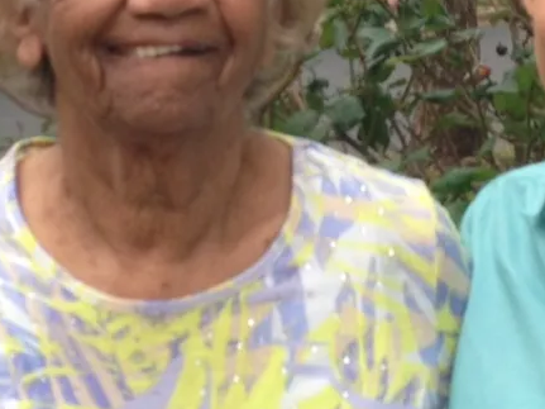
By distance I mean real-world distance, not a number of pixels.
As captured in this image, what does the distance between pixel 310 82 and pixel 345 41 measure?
158 millimetres

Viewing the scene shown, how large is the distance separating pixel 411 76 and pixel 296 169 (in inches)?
52.7

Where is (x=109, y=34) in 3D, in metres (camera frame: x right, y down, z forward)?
(-0.17, -0.18, 1.88)

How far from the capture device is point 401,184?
6.78ft

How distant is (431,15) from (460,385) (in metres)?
1.42

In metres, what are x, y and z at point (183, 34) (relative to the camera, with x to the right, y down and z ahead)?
(-0.09, -0.18, 1.88)

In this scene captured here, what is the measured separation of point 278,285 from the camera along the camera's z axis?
195 centimetres

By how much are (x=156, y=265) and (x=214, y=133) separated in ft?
0.53

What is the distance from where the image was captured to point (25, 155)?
2.14 meters

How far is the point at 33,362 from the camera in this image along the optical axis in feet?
6.28

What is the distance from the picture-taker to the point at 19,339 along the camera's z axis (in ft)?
6.30

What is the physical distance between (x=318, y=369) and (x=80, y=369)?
10.0 inches

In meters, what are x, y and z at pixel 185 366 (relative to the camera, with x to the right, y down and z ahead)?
(-0.09, 0.17, 1.92)

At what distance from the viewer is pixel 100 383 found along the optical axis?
1908 mm

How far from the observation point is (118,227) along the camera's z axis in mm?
1996

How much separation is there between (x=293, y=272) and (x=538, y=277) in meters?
0.30

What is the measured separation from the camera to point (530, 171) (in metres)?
1.94

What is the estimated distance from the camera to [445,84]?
332cm
